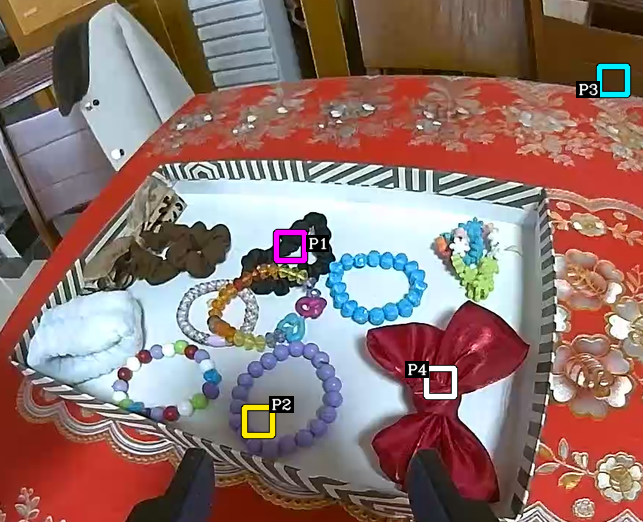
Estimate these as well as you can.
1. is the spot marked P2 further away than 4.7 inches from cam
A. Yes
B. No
A
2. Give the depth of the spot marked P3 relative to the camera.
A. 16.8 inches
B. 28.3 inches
B
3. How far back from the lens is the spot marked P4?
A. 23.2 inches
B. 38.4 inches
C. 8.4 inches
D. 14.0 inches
C
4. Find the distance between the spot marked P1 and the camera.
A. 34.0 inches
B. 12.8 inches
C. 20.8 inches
B
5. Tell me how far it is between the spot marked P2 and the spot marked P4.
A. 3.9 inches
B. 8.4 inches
A
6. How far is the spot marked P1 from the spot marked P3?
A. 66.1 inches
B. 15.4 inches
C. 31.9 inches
C
